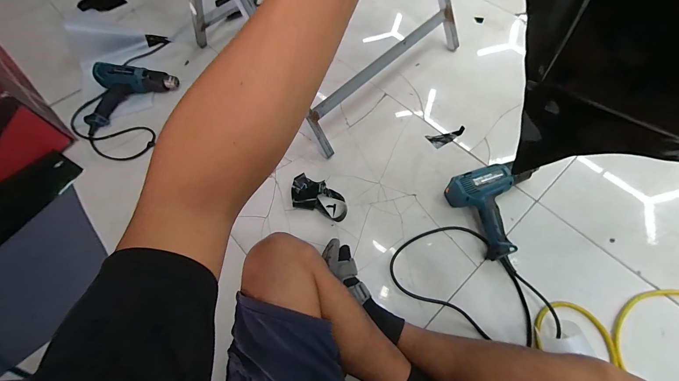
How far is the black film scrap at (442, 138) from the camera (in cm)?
82.3
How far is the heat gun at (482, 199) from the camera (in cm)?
69.3
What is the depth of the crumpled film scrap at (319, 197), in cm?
73.5
